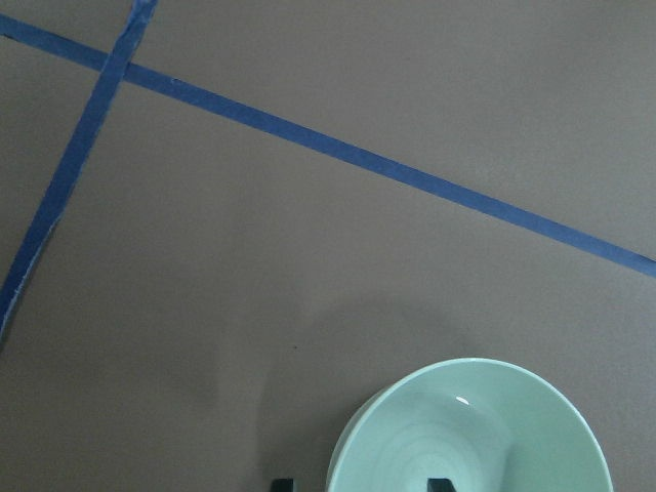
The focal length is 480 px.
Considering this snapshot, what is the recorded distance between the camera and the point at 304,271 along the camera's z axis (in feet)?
0.76

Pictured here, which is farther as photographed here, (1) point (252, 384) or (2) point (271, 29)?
(2) point (271, 29)

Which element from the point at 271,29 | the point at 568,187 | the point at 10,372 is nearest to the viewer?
the point at 10,372

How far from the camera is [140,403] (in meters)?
0.21

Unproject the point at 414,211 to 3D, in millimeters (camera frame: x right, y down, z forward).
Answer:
(45, -20, 251)

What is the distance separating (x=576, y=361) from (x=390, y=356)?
0.350 ft

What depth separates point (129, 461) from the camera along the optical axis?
0.659 ft

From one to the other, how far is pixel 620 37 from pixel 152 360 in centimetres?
33.8

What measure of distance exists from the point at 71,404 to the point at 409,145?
0.20 meters

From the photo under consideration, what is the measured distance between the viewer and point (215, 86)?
0.24 m

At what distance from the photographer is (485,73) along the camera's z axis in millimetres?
275

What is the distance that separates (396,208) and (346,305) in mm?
58

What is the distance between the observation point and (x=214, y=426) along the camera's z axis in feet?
0.69

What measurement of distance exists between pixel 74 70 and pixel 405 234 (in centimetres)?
17.8

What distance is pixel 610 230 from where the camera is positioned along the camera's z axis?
27.7 centimetres

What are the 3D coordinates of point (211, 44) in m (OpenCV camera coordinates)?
(-0.059, -0.103, 0.240)

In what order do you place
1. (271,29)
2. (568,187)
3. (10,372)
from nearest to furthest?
(10,372) → (271,29) → (568,187)

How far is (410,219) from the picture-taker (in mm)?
249

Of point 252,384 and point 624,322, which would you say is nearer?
point 252,384

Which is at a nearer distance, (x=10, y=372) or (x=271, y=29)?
(x=10, y=372)

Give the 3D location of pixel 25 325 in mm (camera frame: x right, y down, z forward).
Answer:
(-128, 32, 201)

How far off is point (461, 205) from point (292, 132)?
3.86 inches

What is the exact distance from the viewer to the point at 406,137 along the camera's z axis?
25.7cm
